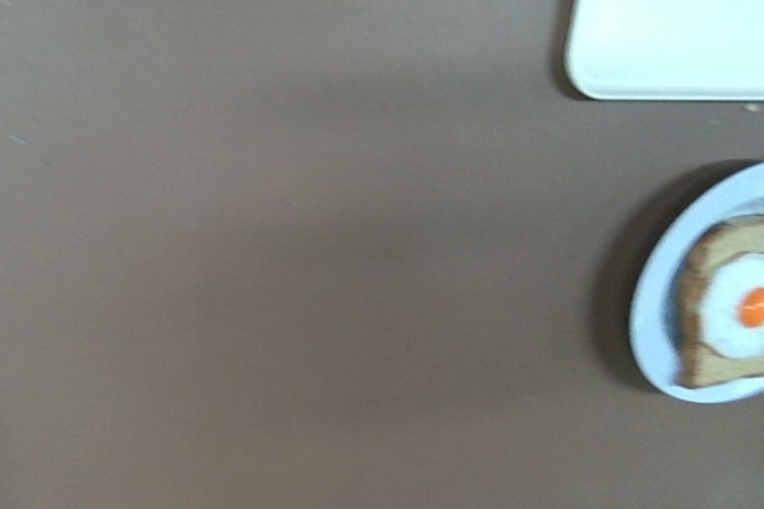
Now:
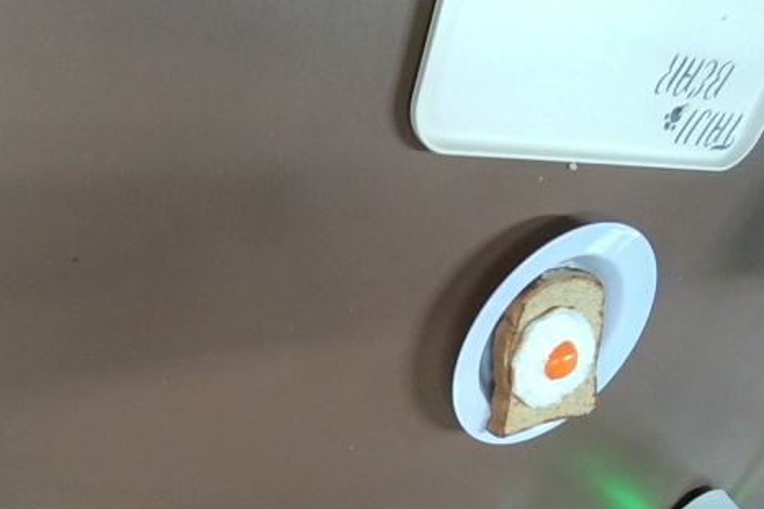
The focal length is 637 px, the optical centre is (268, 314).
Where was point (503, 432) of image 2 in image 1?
[694, 384]
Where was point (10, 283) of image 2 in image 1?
[235, 222]
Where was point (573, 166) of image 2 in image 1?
[751, 105]
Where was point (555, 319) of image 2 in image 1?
[746, 264]
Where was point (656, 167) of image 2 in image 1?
out of view
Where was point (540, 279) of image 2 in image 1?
[724, 224]
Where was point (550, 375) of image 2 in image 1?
[746, 322]
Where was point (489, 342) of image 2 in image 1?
[669, 290]
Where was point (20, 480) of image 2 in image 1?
[238, 395]
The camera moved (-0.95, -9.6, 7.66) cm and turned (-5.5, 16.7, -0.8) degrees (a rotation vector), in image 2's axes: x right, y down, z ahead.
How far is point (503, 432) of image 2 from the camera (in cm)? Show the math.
Same point in image 1: (694, 384)
Lens distortion: small
Without the rotation = (694, 384) rotated by (5.5, -16.7, 0.8) degrees = (462, 321)
Disparity in y = 321 − 432 = -111 px
Pixels from centre = 321 − 314 = 7 px
Depth = (focal length × move down − pixels from centre × move ahead) / disparity = (637 × (-9.6) − 7 × 7.66) / (-111) = (-6115.2 − 53.62) / (-111) = -6168.82 / (-111) = 55.6 cm
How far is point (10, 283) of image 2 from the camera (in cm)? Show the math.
Same point in image 1: (235, 222)
Lens distortion: small
Without the rotation = (235, 222) rotated by (5.5, -16.7, 0.8) degrees = (39, 149)
Disparity in y = 149 − 283 = -134 px
Pixels from centre = 149 − 314 = -165 px
Depth = (focal length × move down − pixels from centre × move ahead) / disparity = (637 × (-9.6) − (-165) × 7.66) / (-134) = (-6115.2 − (-1263.9)) / (-134) = -4851.3 / (-134) = 36.2 cm
